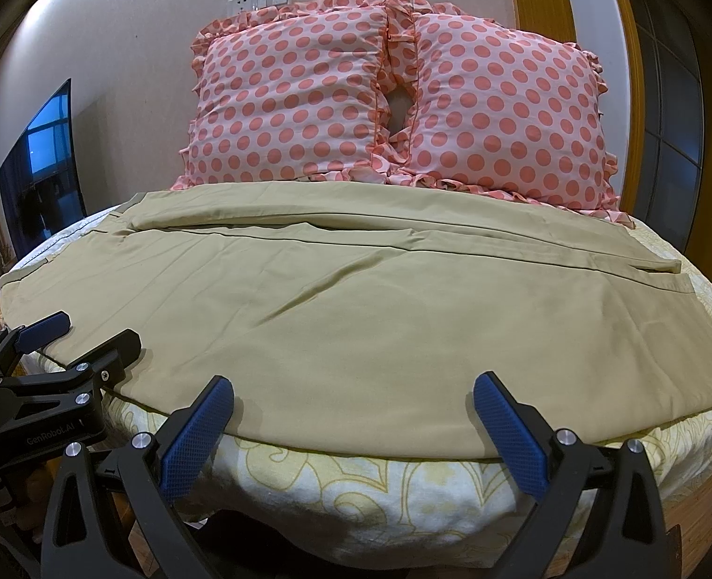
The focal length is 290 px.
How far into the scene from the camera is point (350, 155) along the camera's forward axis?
468 millimetres

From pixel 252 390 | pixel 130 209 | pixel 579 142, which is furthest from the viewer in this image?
pixel 130 209

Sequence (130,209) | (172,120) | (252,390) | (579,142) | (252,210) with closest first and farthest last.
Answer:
(252,390), (252,210), (579,142), (130,209), (172,120)

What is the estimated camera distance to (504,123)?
0.367 m

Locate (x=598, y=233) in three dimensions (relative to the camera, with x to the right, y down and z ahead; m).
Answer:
(0.347, -0.082, 0.303)

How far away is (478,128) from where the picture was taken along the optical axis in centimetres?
38.7

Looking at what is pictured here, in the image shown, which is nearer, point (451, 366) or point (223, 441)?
point (223, 441)

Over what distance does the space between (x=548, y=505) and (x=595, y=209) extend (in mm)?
557

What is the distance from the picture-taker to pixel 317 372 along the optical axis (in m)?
0.131

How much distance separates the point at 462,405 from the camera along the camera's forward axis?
11.5 cm

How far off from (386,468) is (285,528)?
5.4cm

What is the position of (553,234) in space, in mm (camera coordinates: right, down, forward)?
(234, -67, 282)

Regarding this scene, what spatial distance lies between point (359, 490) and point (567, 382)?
114 millimetres

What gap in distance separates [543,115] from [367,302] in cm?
45.6

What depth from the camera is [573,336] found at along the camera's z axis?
140mm

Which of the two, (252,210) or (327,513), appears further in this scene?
(252,210)

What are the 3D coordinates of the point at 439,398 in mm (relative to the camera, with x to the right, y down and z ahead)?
(37, 48, 119)

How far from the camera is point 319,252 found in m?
0.229

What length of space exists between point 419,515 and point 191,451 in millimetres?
82

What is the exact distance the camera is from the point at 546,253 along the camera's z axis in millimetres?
240

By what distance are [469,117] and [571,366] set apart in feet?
1.384

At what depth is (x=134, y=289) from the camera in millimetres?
190

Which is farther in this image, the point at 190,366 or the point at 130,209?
the point at 130,209
